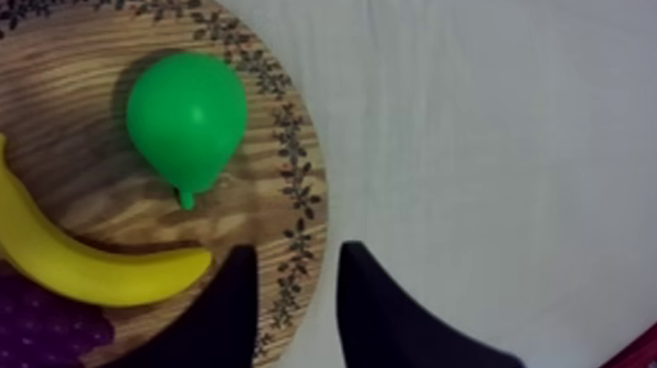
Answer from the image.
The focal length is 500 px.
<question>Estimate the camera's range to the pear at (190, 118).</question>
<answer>Around 256 mm.</answer>
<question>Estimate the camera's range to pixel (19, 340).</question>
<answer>Around 228 mm.</answer>
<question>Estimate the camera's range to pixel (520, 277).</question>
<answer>Around 514 mm.</answer>
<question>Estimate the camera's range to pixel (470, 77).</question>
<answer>Around 439 mm.</answer>
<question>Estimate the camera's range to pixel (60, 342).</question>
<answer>Around 244 mm.</answer>
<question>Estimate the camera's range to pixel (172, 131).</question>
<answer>Around 257 mm.</answer>
